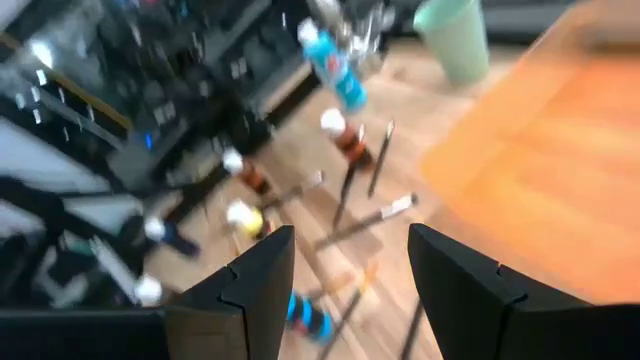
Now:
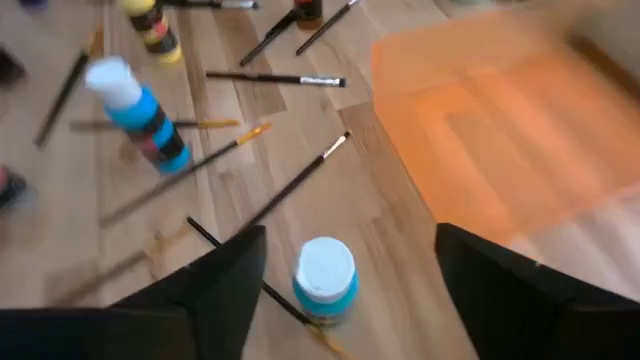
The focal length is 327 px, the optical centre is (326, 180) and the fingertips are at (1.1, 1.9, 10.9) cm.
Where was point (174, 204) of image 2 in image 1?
out of view
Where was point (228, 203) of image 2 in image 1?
[377, 347]
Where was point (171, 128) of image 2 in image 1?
[310, 307]
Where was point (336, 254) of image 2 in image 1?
out of view
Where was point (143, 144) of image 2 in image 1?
[297, 330]
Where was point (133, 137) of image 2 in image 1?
[289, 328]
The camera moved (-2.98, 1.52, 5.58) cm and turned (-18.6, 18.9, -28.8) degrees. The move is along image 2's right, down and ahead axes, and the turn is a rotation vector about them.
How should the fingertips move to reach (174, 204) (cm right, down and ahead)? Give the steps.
In image 1: out of view, so can't triangulate
Depth by eye: about 26.9 cm
Right of the camera = (x - centre x) * depth / focal length = (174 - 326) * 26.9 / 327 = -12.5 cm
Down from the camera = (y - centre y) * depth / focal length = (204 - 180) * 26.9 / 327 = 2.0 cm
Offset = (right, down, depth) - fingertips = (-12.5, 2.0, 26.9) - (1.1, 1.9, 10.9) = (-13.6, 0.1, 16.0) cm
If I closed now, would that point be between the fingertips? no
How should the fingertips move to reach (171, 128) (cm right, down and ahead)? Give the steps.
In image 1: (310, 307)
Lens distortion: small
Corrected for the turn = (310, 307) rotated by (18.6, -18.9, 28.8) degrees = (168, 153)
Shift in y = 153 - 128 = 25 px
Pixels from centre = 153 - 180 = -27 px
Depth = (focal length * move down - pixels from centre * move ahead) / shift = (327 * 1.52 - (-27) * 5.58) / 25 = (497.04 - (-150.66)) / 25 = 647.7 / 25 = 25.9 cm
Right of the camera = (x - centre x) * depth / focal length = (171 - 326) * 25.9 / 327 = -12.3 cm
Down from the camera = (y - centre y) * depth / focal length = (128 - 180) * 25.9 / 327 = -4.1 cm
Offset = (right, down, depth) - fingertips = (-12.3, -4.1, 25.9) - (1.1, 1.9, 10.9) = (-13.4, -6.0, 15.0) cm
If I closed now, would that point be between the fingertips? no
